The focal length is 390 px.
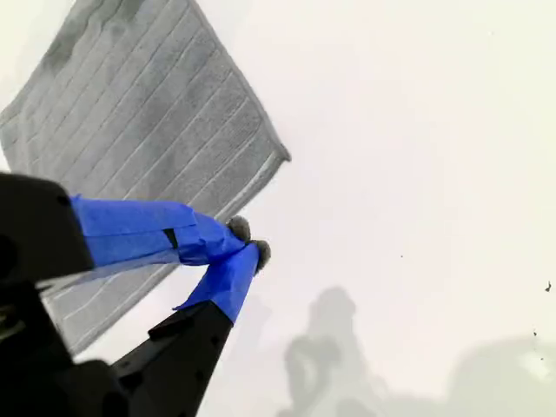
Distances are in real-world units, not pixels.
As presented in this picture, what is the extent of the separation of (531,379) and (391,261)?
0.078 metres

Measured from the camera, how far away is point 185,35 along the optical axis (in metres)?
0.336

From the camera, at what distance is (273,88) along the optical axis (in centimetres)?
27.5

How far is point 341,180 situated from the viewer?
23.4 centimetres

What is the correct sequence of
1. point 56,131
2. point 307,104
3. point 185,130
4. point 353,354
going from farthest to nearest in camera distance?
point 56,131 → point 185,130 → point 307,104 → point 353,354

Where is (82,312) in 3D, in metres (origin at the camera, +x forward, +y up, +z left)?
(0.360, -0.095, 0.182)

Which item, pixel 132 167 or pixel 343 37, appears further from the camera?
pixel 132 167

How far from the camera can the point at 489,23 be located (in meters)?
0.200

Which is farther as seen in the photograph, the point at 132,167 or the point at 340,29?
the point at 132,167

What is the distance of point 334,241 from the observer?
230 mm

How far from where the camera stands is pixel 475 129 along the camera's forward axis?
19.5cm

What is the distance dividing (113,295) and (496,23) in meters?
0.332

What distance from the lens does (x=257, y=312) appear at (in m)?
0.254

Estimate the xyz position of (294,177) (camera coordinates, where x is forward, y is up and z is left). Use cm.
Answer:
(25.4, 2.0, -0.9)

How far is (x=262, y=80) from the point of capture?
282 mm

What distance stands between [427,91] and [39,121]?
0.463m

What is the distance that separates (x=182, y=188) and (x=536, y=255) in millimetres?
236

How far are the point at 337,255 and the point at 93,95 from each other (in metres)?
0.328

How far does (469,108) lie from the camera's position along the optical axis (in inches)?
7.82

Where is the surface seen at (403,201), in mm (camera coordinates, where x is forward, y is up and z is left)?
(211, 4, -66)

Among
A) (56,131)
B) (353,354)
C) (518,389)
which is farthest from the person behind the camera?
(56,131)

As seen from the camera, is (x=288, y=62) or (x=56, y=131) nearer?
(x=288, y=62)
